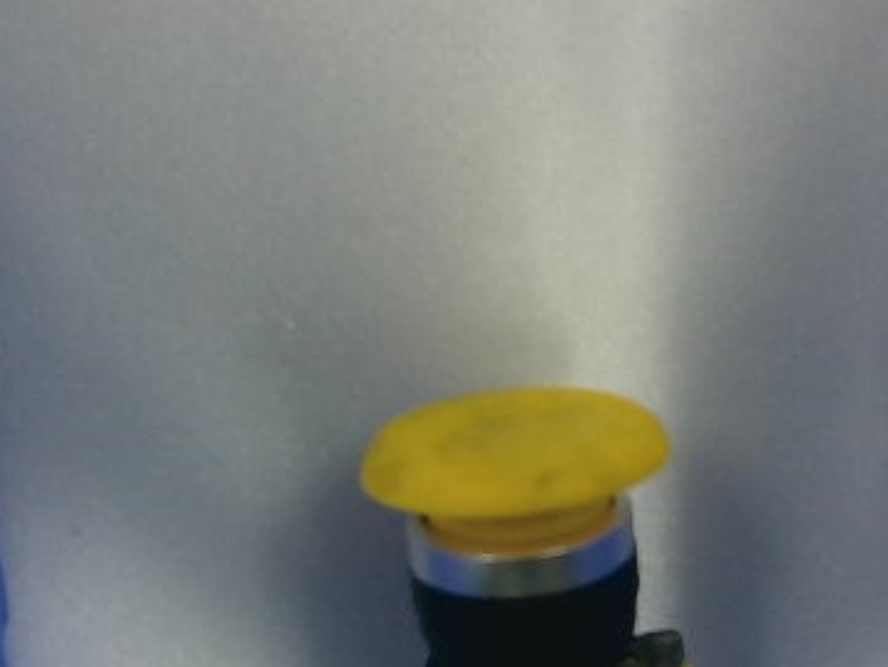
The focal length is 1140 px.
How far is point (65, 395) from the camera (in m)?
0.172
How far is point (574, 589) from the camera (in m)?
0.143
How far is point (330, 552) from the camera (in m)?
0.182
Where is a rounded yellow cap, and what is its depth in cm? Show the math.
Pixel: (515, 468)
Edges: (362, 467), (658, 467)
Size in pixels = 658 − 362 = 296 px
Actual size ≈ 3.9 cm
Distance = focal length × actual size / size in pixels = 1140 × 3.9 / 296 = 15.0 cm
